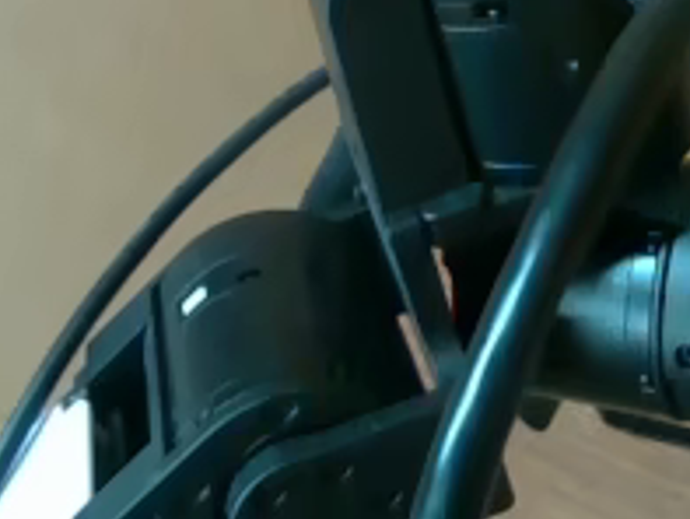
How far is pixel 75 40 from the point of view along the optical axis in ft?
3.141

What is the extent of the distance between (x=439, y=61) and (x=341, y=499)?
0.290ft

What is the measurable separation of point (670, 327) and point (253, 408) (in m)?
0.082

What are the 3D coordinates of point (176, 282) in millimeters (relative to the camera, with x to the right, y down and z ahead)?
(-38, 5, 267)

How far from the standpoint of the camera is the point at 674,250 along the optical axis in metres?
0.218

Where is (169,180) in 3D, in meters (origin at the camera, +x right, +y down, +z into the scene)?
(-0.148, -0.068, 0.992)

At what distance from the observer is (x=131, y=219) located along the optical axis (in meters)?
0.982

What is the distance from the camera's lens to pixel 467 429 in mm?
85

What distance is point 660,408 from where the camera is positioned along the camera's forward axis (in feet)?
0.748

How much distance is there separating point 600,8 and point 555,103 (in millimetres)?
18

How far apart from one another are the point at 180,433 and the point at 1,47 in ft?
2.538

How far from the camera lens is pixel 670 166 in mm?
213

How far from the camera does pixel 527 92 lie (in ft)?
0.647

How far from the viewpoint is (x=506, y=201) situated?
0.216 m

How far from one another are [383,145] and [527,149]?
0.086 feet

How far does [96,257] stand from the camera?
0.972 meters

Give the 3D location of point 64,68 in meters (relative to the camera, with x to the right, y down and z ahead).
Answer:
(-0.229, -0.158, 0.955)

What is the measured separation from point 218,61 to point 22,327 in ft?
0.918
